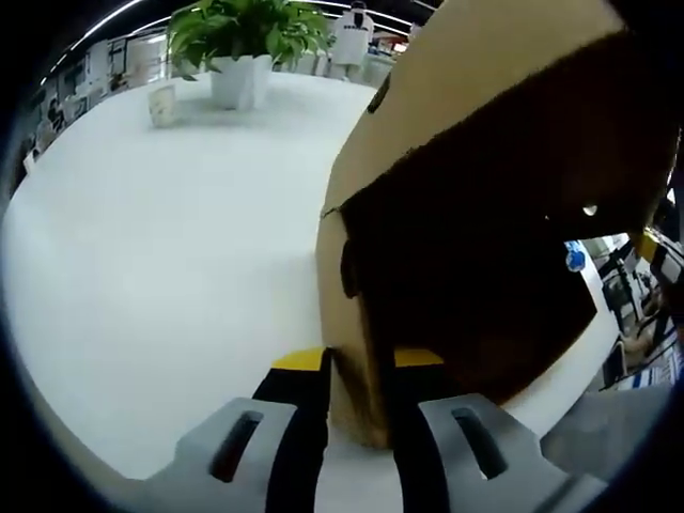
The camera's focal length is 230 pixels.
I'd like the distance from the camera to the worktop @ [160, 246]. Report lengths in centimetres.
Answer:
About 16.0 centimetres from the camera.
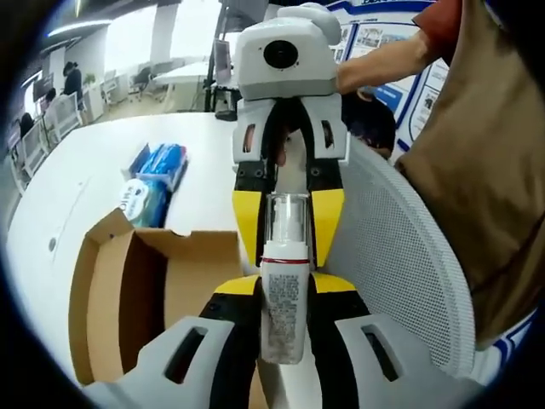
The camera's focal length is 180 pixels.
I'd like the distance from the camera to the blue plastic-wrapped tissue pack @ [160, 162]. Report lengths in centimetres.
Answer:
About 32.8 centimetres from the camera.
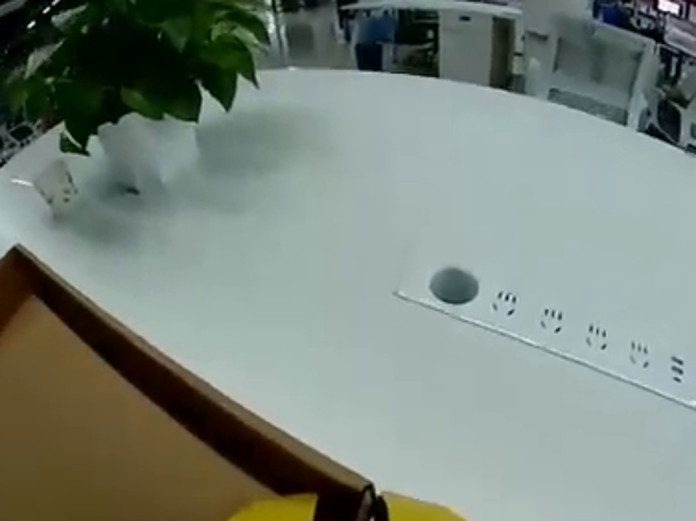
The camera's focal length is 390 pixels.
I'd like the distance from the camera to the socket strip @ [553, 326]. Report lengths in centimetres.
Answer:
About 27.9 centimetres from the camera.
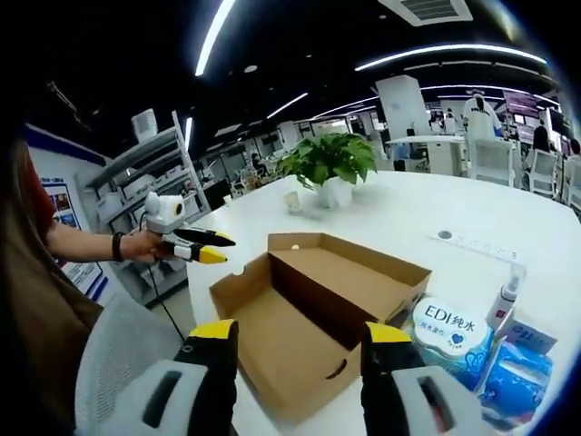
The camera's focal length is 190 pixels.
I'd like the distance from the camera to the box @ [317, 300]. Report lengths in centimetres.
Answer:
About 30.5 centimetres from the camera.
